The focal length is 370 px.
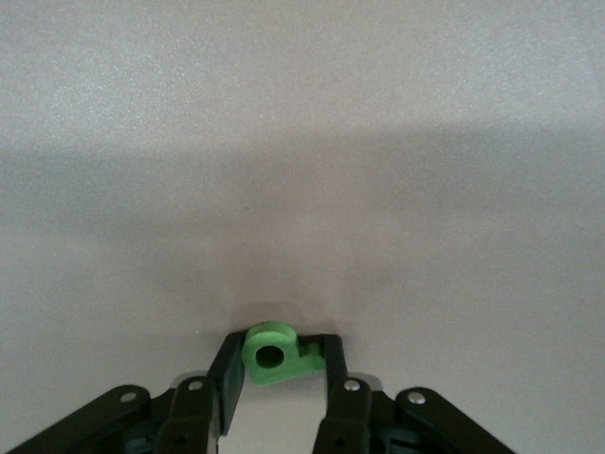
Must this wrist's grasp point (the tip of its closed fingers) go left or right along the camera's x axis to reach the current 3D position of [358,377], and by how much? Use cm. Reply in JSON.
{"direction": "right", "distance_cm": 2.8}

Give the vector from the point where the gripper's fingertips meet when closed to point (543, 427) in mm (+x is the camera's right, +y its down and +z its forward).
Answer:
(119, 27, 2)

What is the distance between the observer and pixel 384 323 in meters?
0.152

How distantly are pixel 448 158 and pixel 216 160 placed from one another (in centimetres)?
8.5

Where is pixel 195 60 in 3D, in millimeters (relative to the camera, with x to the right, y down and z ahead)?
(-38, -59, 126)

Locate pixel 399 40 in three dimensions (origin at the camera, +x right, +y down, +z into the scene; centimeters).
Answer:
(3.2, -6.5, 12.3)

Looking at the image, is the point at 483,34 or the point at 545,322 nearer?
the point at 483,34

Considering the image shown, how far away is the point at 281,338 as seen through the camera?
0.143 metres

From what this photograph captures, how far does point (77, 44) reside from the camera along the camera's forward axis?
125mm

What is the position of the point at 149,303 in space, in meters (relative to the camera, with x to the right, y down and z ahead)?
(-0.064, 0.030, 0.151)

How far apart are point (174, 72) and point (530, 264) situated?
15.3 cm

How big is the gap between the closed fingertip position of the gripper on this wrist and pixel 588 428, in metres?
0.142

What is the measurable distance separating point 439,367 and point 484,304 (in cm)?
3.4

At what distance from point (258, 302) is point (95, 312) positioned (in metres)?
0.069

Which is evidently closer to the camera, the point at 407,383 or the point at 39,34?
the point at 39,34

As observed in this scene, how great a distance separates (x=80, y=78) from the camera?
128 millimetres

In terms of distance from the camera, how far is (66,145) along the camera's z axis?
0.134 m

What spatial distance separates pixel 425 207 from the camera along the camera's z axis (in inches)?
5.47

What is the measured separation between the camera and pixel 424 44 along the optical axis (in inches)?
4.87

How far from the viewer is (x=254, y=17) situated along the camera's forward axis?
0.122 metres

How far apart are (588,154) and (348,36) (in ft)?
0.320

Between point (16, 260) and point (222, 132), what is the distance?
10.0cm

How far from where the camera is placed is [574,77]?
4.96 inches

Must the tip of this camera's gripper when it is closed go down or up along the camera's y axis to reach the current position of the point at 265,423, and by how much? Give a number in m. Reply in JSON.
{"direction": "down", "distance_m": 0.025}
